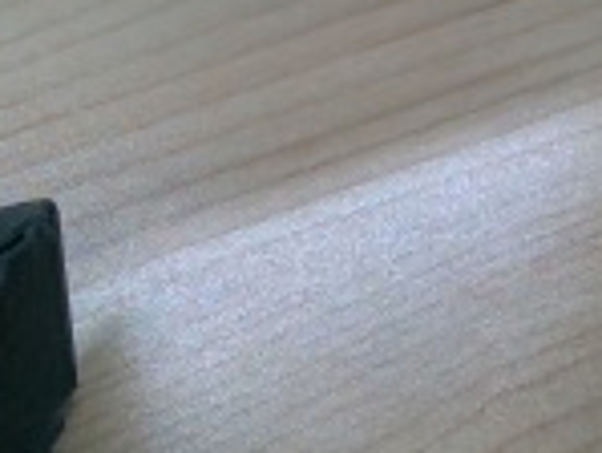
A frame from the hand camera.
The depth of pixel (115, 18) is 128 mm.
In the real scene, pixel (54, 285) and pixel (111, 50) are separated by 50 mm, point to point.
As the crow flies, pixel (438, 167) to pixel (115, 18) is 52 mm.
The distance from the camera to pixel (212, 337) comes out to 106 mm.
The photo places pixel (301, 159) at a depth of 116 mm.
